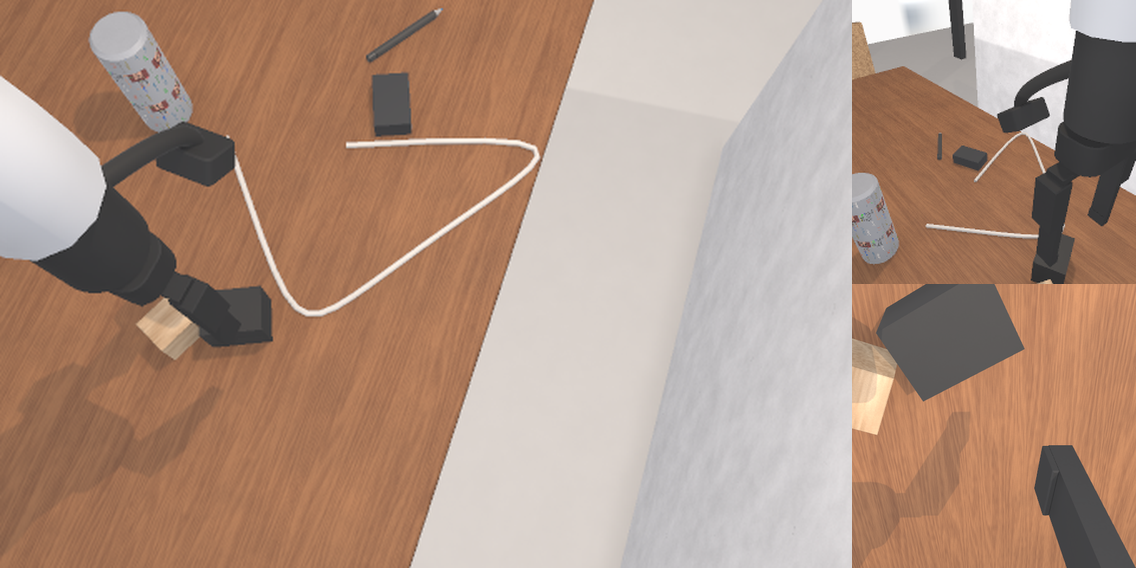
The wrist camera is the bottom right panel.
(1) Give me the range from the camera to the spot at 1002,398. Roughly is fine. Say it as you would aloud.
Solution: Twenty-four centimetres.
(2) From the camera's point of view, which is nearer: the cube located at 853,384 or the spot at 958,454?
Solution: The cube located at 853,384.
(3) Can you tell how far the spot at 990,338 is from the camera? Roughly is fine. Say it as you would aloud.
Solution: Seventeen centimetres.
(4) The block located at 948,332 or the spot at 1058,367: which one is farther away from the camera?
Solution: The spot at 1058,367.
